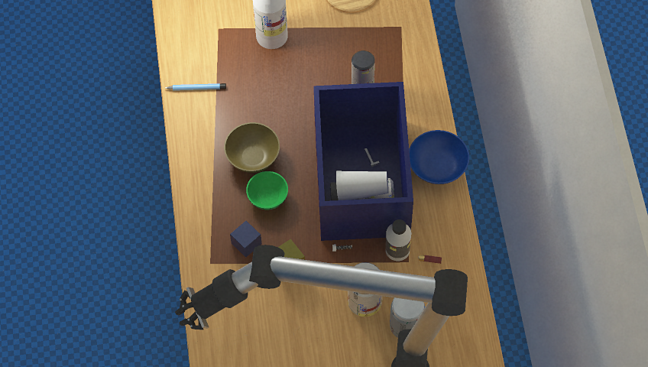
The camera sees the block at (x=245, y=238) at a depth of 3.36 metres.
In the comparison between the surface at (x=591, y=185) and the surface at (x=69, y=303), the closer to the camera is the surface at (x=591, y=185).
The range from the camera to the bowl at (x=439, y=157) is 3.50 metres.
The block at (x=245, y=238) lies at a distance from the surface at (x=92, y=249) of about 1.05 metres.
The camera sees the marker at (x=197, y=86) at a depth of 3.59 metres.
